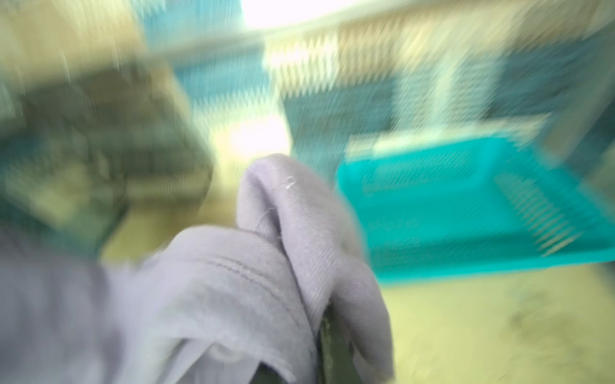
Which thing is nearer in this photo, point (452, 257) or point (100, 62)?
point (452, 257)

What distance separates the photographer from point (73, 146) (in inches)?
23.60

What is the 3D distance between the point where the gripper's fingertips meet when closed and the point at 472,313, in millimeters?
390

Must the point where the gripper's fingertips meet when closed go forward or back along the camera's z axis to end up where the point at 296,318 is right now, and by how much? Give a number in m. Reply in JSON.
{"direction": "back", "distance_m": 0.027}

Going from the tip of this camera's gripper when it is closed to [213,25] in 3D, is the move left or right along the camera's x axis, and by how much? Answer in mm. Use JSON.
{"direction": "left", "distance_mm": 168}

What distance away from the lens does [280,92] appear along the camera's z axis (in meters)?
0.48

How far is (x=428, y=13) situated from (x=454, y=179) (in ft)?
1.11

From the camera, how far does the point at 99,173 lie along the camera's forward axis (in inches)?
26.31

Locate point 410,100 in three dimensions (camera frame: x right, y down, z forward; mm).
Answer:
(227, -180, 461)

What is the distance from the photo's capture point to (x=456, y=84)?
17.01 inches

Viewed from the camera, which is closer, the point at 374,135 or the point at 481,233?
the point at 481,233

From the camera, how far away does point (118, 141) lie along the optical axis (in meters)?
0.58

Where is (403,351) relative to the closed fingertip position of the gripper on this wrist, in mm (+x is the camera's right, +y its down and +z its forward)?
(153, 182, 238)

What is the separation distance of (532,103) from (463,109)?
125 mm

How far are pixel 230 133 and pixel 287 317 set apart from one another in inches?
21.79

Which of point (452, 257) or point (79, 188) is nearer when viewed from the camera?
point (452, 257)

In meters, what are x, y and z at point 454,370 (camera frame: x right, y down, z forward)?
(0.215, 0.239, 0.306)

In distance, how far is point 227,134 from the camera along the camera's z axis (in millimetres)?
561

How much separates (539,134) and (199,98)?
76.6cm

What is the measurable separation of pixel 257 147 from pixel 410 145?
387 mm

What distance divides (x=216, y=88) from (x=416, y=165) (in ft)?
1.62

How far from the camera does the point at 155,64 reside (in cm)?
42.8

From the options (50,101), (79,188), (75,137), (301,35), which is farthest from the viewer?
(79,188)

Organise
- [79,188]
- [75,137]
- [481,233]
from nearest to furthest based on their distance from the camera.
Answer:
[481,233] < [75,137] < [79,188]

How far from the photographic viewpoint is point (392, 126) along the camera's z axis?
504 millimetres

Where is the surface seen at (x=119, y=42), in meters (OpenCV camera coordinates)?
(-0.371, -0.278, 0.433)

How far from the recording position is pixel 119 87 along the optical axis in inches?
18.54
